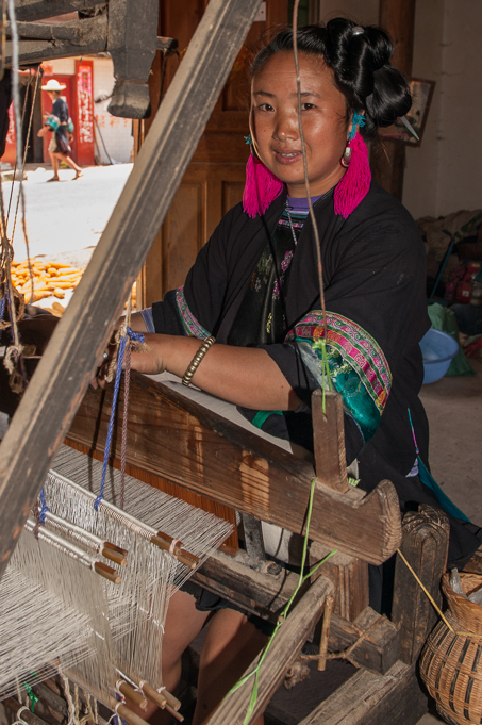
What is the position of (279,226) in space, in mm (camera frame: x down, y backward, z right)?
(-408, -1956, 115)

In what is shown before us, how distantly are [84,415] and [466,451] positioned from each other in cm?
327

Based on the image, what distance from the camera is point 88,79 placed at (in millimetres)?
18531

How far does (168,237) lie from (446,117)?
4.33m

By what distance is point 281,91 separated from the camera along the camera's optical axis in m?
1.68

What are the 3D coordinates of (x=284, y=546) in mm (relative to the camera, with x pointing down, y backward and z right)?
(429, -1556, 102)

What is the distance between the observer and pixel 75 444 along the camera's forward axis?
65.9 inches

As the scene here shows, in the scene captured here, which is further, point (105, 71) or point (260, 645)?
point (105, 71)

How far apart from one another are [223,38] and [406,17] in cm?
545

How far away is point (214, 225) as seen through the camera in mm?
5457

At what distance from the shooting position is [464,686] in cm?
136

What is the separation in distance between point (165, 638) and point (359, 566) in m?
0.82

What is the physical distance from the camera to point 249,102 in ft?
6.31

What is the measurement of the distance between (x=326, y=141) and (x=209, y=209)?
390cm

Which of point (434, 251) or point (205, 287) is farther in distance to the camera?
point (434, 251)

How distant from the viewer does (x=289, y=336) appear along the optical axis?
5.13 feet

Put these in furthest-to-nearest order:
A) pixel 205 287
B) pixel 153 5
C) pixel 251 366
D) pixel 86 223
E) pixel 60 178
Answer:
pixel 60 178 > pixel 86 223 > pixel 205 287 > pixel 251 366 > pixel 153 5

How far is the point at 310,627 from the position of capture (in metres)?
1.23

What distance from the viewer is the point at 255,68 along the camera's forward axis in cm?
179

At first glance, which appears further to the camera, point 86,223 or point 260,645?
point 86,223

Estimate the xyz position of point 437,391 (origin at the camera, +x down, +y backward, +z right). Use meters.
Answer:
(0.23, -5.30, 1.59)

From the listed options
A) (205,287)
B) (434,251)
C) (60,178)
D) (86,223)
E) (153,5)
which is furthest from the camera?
(60,178)

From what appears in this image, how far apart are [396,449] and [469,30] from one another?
24.3 feet
